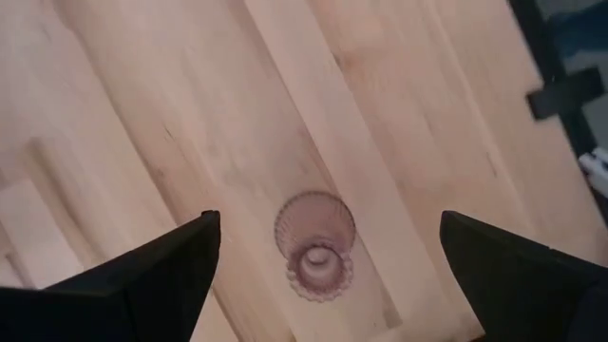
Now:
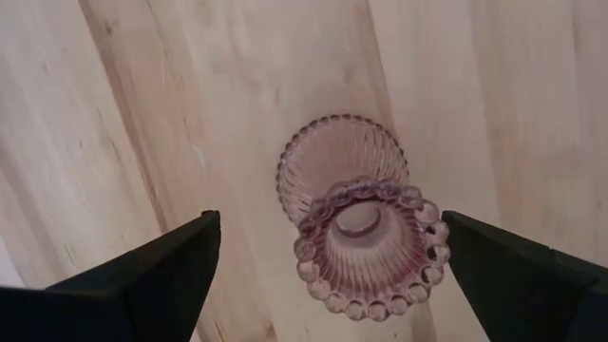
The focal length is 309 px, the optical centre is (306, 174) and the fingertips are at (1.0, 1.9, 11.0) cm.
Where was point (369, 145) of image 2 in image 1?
[325, 208]
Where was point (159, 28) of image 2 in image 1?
[189, 164]
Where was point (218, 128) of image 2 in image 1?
[235, 216]
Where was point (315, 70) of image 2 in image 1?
[284, 170]
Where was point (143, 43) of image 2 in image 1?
[182, 176]
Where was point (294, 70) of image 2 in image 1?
[272, 173]
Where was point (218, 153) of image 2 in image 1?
[237, 231]
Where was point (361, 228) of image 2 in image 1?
[320, 260]
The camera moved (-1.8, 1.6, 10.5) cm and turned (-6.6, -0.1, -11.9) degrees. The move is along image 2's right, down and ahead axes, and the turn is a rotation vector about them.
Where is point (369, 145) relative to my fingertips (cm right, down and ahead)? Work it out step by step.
Same point in image 1: (325, 208)
Lens distortion: small
Without the rotation = (325, 208) rotated by (6.6, 0.1, 11.9) degrees = (322, 176)
Parallax in x = 322 - 369 = -47 px
Pixels from centre = 322 - 306 = 16 px
Depth = (focal length × move right - pixels from centre × move ahead) / parallax = (309 × (-1.8) - 16 × 10.5) / (-47) = (-556.2 - 168) / (-47) = -724.2 / (-47) = 15.4 cm
Right of the camera = (x - centre x) × depth / focal length = (369 - 306) × 15.4 / 309 = 3.1 cm
Down from the camera = (y - centre y) × depth / focal length = (145 - 174) × 15.4 / 309 = -1.4 cm
From the fingertips = (right, down, depth) - fingertips = (3.1, -1.4, 15.4) - (1.0, 1.9, 11.0) = (2.1, -3.3, 4.4) cm
Would the fingertips close on that exact spot? no
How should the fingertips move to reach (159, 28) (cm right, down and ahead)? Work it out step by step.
Same point in image 1: (189, 164)
Lens distortion: small
Without the rotation = (189, 164) rotated by (6.6, 0.1, 11.9) degrees = (196, 104)
Parallax in y = 104 - 28 = 76 px
Pixels from centre = 104 - 174 = -70 px
Depth = (focal length × move down - pixels from centre × move ahead) / parallax = (309 × 1.6 - (-70) × 10.5) / 76 = (494.4 - (-735)) / 76 = 1229.4 / 76 = 16.2 cm
Right of the camera ≈ -7.8 cm
Down from the camera ≈ -7.8 cm
From the fingertips = (right, down, depth) - fingertips = (-7.8, -7.8, 16.2) - (1.0, 1.9, 11.0) = (-8.8, -9.7, 5.2) cm
Would the fingertips close on that exact spot? no
